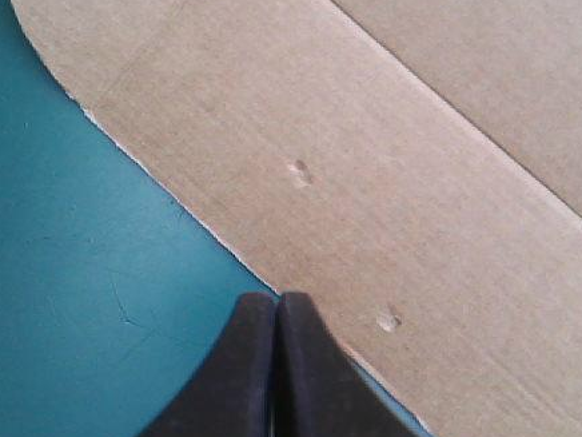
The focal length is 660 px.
the board at (402, 144) camera depth:
0.249 meters.
Euclidean the surface at (272, 35)–the board at (402, 144):
0.065 meters.
d(the surface at (175, 302), the surface at (323, 70)):
0.109 meters.
lens-to-surface at (323, 70) distance:
0.249 meters.
the surface at (333, 151) depth:
0.253 meters.
point-to-point distance the surface at (485, 313)–the surface at (398, 122):
0.078 meters.
